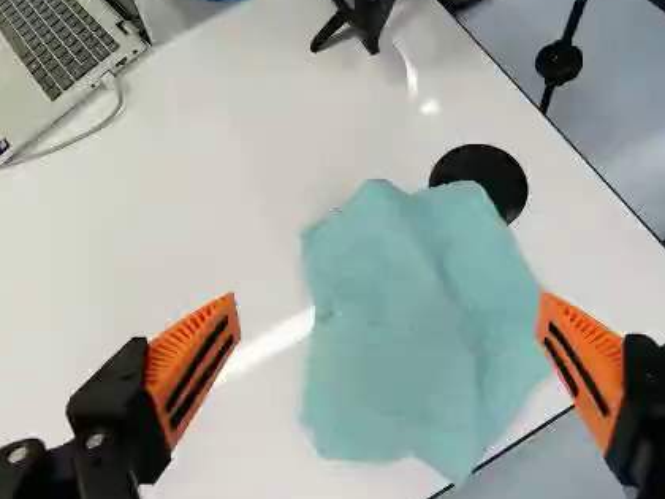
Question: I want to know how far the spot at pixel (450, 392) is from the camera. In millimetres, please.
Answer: 261 mm

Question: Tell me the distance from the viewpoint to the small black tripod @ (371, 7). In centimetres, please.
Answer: 31.1 cm

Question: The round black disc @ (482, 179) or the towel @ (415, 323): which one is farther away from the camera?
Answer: the round black disc

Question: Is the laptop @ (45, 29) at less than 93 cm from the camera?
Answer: yes

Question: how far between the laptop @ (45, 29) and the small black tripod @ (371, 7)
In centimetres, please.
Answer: 47.7 cm

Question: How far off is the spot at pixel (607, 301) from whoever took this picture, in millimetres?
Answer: 276 mm

